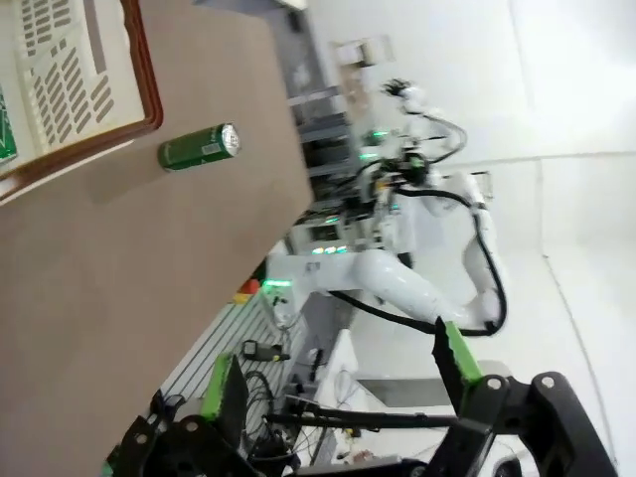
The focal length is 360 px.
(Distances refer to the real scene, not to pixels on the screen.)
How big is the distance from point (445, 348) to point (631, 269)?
4517mm

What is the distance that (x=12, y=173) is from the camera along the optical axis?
0.149 metres

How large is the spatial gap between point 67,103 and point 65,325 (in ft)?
0.817

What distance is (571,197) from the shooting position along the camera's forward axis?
11.688ft

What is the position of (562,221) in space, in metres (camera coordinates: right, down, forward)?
(3.000, -0.285, 3.737)

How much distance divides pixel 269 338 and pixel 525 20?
153.84 inches

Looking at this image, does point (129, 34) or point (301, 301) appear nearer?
point (129, 34)

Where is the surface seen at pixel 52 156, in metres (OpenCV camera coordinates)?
(-0.161, -0.053, 0.171)

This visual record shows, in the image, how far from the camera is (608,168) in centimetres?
320.6

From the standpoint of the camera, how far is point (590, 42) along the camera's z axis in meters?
2.612

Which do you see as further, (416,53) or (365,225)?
(416,53)

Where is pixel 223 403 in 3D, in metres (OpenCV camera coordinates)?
(-0.031, 0.052, 0.107)

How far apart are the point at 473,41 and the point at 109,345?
160.05 inches

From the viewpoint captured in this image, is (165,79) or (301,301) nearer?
(165,79)

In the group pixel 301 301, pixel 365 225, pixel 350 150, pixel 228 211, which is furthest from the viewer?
pixel 365 225

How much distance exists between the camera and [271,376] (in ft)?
3.444

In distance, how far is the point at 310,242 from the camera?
319.0cm

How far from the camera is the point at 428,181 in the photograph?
1.035 meters

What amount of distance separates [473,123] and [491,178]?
0.688 metres

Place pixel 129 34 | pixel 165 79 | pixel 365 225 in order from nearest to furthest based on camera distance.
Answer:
pixel 129 34, pixel 165 79, pixel 365 225

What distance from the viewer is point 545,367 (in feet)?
8.257

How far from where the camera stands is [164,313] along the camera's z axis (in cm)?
50.8

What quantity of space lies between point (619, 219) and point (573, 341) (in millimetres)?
2042
